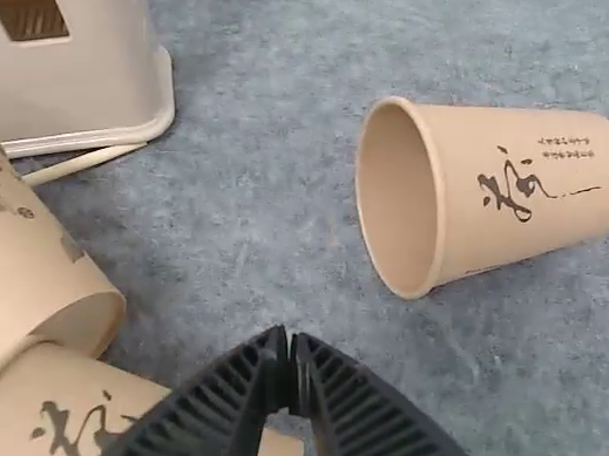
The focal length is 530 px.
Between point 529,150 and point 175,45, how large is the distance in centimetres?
19.2

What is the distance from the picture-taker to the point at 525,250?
0.589 ft

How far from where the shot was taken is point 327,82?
0.876 ft

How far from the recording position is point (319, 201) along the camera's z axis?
0.235 m

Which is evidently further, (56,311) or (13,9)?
(13,9)

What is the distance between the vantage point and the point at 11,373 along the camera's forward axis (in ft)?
0.438

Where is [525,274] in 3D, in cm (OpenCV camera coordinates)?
(9.1, 1.9, 21.6)

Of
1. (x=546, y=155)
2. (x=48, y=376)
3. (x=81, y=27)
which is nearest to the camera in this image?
(x=48, y=376)

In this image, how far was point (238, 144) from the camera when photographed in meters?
0.250

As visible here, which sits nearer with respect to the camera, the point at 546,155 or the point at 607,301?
the point at 546,155

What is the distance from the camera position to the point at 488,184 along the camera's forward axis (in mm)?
162

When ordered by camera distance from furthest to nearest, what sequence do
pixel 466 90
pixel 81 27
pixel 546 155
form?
1. pixel 466 90
2. pixel 81 27
3. pixel 546 155

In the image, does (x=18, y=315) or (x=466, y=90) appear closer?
(x=18, y=315)

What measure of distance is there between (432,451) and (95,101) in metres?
0.211

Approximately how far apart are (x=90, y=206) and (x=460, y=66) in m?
0.191

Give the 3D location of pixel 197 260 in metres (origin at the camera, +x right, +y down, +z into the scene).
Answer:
(-0.045, 0.014, 0.222)

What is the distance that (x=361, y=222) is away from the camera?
0.727ft

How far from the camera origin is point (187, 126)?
25.6cm

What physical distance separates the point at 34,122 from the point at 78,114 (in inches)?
0.79

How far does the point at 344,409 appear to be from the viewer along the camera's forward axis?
0.100m

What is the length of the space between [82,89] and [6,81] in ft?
0.094

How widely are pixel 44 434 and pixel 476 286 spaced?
160 millimetres

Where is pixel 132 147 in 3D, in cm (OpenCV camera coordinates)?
(-7.9, -3.7, 24.9)
